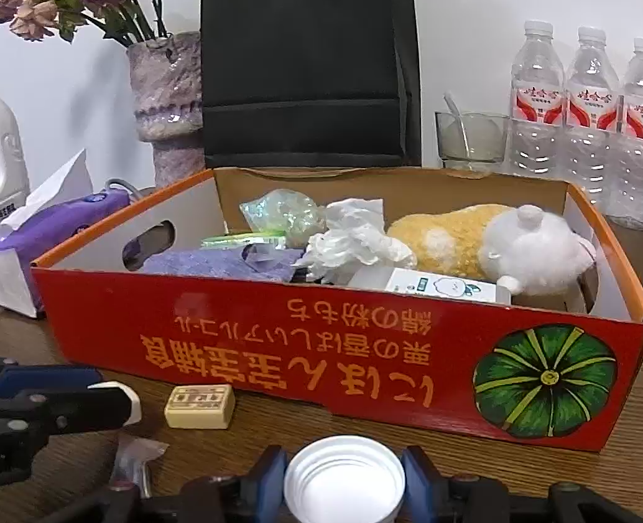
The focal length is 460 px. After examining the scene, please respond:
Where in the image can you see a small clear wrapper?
[137,454]

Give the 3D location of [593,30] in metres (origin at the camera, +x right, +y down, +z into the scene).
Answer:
(0.294, -0.278, 0.410)

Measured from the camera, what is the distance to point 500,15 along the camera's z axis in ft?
1.574

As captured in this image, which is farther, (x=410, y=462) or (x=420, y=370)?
(x=420, y=370)

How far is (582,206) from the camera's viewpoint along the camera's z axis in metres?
0.289

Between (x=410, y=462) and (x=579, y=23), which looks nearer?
(x=410, y=462)

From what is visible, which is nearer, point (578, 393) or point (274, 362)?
point (578, 393)

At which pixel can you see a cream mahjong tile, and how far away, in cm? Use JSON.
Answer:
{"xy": [200, 405], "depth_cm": 21.2}

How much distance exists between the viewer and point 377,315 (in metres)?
0.181

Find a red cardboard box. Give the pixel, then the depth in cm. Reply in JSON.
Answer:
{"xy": [342, 360], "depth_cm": 19.7}

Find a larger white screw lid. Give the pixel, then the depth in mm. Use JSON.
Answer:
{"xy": [344, 490], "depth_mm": 117}

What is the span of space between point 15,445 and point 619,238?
534 mm

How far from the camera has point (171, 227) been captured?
1.284ft

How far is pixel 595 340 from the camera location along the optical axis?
0.152m

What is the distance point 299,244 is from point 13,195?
0.377 m

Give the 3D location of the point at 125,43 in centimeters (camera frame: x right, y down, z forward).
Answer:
(-28.6, -33.4, 58.8)

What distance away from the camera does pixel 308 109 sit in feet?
1.691

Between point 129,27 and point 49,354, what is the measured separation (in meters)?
0.485

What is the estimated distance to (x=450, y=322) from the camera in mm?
171

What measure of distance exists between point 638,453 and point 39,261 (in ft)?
1.162

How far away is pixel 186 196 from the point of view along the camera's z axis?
409mm
